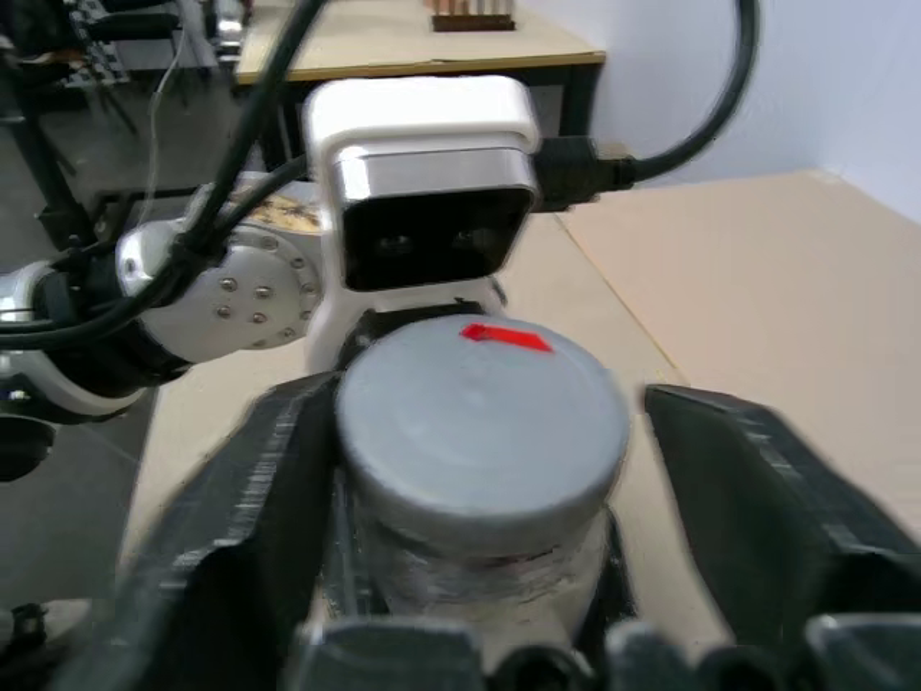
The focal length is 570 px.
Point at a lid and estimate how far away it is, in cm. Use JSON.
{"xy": [484, 428], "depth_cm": 8.5}
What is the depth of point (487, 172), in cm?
11.4
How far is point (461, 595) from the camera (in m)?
0.086
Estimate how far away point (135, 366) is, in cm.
22.5
